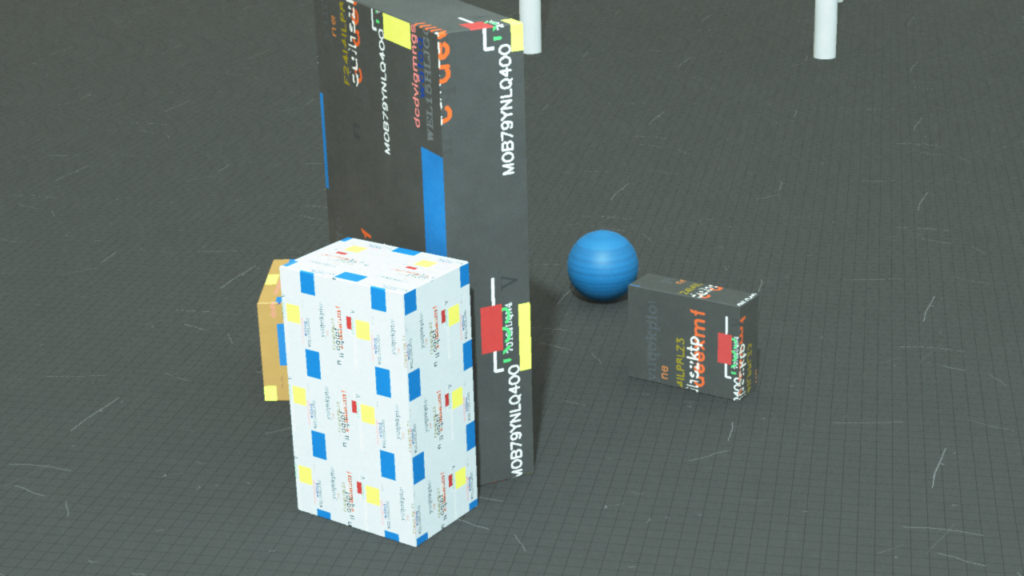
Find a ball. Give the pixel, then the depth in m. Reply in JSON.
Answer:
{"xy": [602, 266], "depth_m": 1.333}

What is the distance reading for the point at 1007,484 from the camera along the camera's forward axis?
1.05 m

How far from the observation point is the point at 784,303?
1351 millimetres

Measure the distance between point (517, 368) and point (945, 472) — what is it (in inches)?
10.81

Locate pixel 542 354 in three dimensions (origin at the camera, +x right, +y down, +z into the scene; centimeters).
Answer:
(2.2, 4.9, 126.5)

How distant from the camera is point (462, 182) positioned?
0.99 metres

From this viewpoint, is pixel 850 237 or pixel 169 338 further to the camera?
pixel 850 237

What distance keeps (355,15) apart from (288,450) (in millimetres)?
286

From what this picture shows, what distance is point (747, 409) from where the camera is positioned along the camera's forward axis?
3.817 ft

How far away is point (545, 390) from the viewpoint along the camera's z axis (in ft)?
3.95

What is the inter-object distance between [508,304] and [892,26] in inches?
57.44

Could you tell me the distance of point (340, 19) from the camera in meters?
1.09

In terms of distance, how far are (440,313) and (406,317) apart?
0.03 meters

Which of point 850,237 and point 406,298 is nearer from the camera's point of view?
point 406,298

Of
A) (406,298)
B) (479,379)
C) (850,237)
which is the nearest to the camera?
(406,298)

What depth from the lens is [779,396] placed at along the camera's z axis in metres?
1.18

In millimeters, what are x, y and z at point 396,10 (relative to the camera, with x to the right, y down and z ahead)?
(-69, -167, 1028)

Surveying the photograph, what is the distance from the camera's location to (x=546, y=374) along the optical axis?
1.23m
